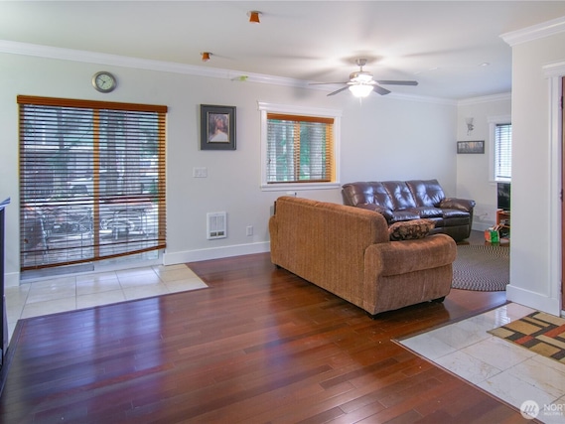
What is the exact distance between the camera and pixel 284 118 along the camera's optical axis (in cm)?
577

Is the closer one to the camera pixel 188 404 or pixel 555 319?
pixel 188 404

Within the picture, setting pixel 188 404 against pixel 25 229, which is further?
pixel 25 229

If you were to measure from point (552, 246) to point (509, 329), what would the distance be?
846mm

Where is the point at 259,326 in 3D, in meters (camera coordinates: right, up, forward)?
(-0.18, -0.90, 3.08)

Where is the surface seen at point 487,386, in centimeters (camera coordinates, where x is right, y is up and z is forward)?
(116, -99, 219)

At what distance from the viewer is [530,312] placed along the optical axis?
3285 millimetres

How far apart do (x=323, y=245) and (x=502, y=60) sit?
3.14 m

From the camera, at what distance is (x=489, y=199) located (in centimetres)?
707

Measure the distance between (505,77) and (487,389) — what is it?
4.83 m

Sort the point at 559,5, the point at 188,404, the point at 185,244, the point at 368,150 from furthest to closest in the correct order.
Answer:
the point at 368,150 > the point at 185,244 > the point at 559,5 > the point at 188,404

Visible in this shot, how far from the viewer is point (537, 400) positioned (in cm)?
205

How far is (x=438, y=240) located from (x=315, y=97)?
3.38 m

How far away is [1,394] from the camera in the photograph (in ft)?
7.21

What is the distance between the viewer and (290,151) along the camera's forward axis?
591cm

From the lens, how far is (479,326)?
118 inches

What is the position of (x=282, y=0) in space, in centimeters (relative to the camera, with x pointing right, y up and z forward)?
(0, 158, 292)

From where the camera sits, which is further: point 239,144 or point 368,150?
point 368,150

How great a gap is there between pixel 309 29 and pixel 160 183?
2575 millimetres

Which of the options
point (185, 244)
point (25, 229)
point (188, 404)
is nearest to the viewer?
point (188, 404)

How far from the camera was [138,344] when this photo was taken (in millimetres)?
2811

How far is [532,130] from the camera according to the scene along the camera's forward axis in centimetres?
332

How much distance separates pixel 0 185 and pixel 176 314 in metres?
2.39
